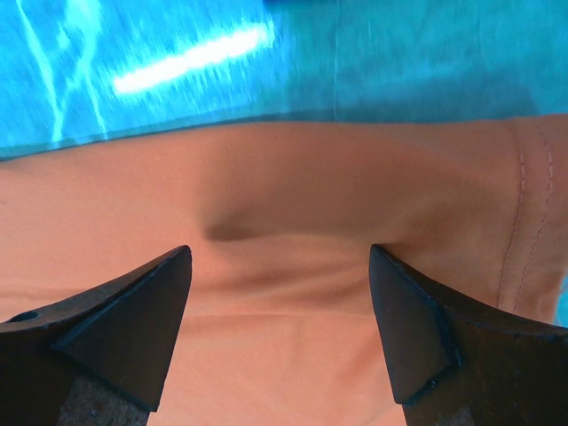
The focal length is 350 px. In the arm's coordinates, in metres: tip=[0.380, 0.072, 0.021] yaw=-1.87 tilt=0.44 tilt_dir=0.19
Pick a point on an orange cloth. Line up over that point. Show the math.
Orange cloth: at (280, 206)
Where the gripper would land: (282, 246)
Offset right in the picture: about -0.001 m
Offset up in the picture: about 0.020 m
Picture right, in the arm's axes = (cos(yaw), sin(yaw)) = (cos(-1.87), sin(-1.87)) = (-0.295, -0.956)
Picture up, in the arm's axes = (-sin(yaw), cos(yaw)) = (0.956, -0.295)
Move = offset right * picture right + offset up * picture up = -0.001 * (-0.295, -0.956) + 0.020 * (0.956, -0.295) = (0.019, -0.005) m
New position = tip + move = (0.380, 0.072) + (0.019, -0.005) = (0.399, 0.067) m
Distance to move = sqrt(0.019^2 + (-0.005)^2) = 0.01965 m
Lined up before moving (within 0.02 m)? 0.01965 < 0.02, so yes
